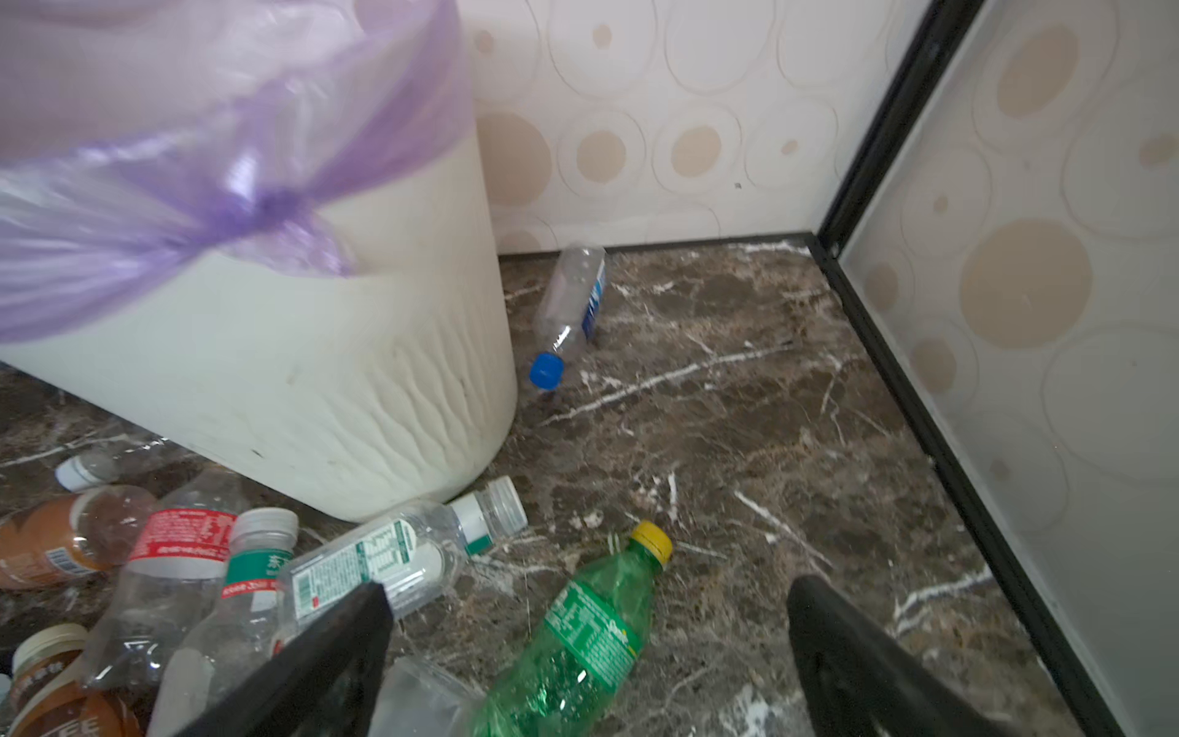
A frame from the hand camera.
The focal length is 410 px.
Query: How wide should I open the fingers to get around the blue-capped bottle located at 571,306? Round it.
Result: That'd be about 6 centimeters.
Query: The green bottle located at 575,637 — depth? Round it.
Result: Estimated at 25 centimeters.
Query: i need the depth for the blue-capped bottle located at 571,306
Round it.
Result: Maybe 41 centimeters.
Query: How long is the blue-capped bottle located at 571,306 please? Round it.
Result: About 16 centimeters.
